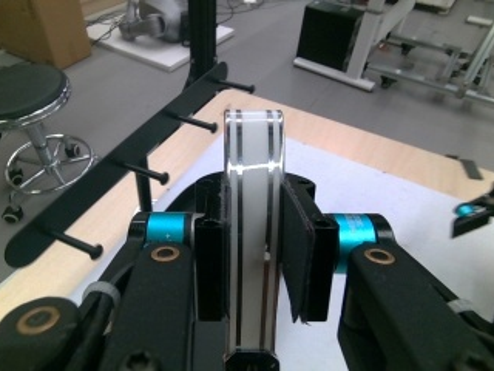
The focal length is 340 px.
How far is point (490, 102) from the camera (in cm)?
167.9
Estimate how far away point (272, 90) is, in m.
1.868
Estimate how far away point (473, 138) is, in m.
1.582
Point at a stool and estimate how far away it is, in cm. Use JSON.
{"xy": [8, 99], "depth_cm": 95.8}
